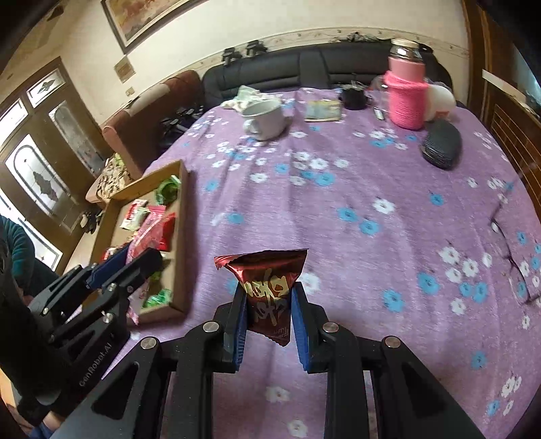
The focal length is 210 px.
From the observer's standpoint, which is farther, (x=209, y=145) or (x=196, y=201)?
(x=209, y=145)

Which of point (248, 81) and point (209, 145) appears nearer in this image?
point (209, 145)

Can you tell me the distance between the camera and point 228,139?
0.445 m

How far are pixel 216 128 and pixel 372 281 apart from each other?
1.753ft

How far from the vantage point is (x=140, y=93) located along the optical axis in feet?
5.483

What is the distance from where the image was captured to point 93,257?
0.932 feet

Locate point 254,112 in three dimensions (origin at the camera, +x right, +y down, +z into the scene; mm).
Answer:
(-28, -258, 389)

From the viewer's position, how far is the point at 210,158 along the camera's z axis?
15.99 inches

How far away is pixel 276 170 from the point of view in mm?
319

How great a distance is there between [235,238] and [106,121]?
3469 millimetres

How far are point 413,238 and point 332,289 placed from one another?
11.1 centimetres

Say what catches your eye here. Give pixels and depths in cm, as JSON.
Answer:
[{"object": "box", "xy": [184, 236], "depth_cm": 28.2}, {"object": "dark red snack packet", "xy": [266, 280], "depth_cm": 11.1}, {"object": "pink packet", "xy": [150, 230], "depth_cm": 13.8}]

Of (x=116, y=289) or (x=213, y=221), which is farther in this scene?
(x=213, y=221)

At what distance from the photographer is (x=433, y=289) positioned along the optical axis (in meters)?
0.155

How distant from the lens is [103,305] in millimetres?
89

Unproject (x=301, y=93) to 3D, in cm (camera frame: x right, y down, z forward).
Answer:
(10.0, -41.0, 50.4)

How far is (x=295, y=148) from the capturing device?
332 mm

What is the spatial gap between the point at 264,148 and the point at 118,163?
7.579 ft
